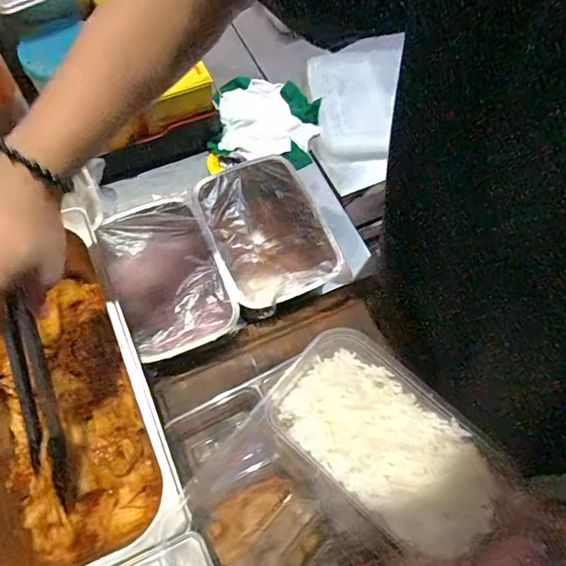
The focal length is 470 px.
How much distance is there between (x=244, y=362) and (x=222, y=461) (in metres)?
0.10

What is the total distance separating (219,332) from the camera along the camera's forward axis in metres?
0.49

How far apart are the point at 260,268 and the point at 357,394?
0.22 meters

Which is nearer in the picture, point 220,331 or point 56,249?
point 56,249

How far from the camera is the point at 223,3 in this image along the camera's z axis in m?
0.32

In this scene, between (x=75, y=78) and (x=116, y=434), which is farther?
(x=116, y=434)

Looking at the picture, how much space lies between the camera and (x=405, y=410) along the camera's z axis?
360 mm

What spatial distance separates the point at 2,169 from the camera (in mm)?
303

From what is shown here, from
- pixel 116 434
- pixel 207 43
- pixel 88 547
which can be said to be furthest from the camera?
pixel 116 434

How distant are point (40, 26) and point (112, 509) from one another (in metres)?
0.57

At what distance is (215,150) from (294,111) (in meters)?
0.13

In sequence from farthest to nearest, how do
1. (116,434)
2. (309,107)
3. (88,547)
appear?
(309,107), (116,434), (88,547)

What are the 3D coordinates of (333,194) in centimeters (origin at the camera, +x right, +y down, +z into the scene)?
(7.1, -12.5, 66.3)

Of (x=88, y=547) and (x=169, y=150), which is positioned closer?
(x=88, y=547)

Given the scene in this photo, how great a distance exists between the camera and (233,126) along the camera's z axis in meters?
0.68

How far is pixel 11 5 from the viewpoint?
1.776 ft

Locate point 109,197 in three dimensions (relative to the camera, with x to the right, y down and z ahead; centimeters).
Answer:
(-24.0, -11.8, 63.3)

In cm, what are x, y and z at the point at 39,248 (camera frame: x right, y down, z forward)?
(-16.9, -2.4, 31.5)

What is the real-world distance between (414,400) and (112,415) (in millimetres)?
307

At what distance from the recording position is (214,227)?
54.6 cm

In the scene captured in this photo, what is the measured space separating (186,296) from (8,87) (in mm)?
297

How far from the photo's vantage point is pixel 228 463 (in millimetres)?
459

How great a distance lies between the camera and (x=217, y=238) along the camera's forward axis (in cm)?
54.3
